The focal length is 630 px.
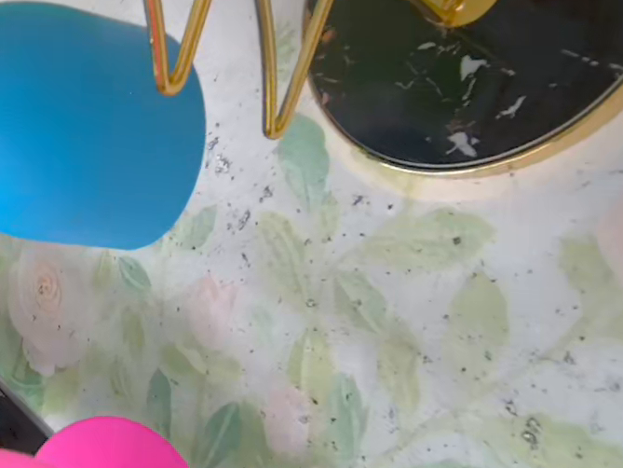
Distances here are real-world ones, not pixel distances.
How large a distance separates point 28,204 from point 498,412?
23.2 cm

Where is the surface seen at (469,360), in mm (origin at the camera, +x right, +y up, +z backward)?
(67, -56, -329)

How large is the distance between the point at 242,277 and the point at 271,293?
0.022 meters

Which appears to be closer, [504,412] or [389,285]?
[504,412]

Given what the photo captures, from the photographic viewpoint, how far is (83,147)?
187 mm

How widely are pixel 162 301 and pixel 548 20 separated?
0.833 ft

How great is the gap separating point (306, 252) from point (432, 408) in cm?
9.8

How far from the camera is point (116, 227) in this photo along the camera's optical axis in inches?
8.54

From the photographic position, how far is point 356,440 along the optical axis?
0.353 m

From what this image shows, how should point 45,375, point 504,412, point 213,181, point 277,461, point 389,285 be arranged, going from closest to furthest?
1. point 504,412
2. point 389,285
3. point 277,461
4. point 213,181
5. point 45,375

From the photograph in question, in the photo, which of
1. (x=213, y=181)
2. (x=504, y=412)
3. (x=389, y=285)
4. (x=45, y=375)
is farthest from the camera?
(x=45, y=375)

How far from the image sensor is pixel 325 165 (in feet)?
1.208

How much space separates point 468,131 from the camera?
314 millimetres

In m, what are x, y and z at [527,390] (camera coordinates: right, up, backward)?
(0.087, -0.065, -0.317)

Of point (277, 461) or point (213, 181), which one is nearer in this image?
point (277, 461)

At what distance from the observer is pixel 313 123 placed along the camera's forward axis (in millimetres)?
374

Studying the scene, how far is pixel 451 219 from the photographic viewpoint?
1.103 feet

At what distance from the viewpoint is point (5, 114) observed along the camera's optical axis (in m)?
0.169

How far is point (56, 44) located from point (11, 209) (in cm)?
5.1

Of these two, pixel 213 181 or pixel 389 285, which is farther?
pixel 213 181

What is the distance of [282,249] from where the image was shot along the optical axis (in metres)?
0.380

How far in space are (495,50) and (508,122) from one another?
3.0 cm

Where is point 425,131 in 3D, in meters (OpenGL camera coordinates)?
(0.046, 0.042, -0.323)
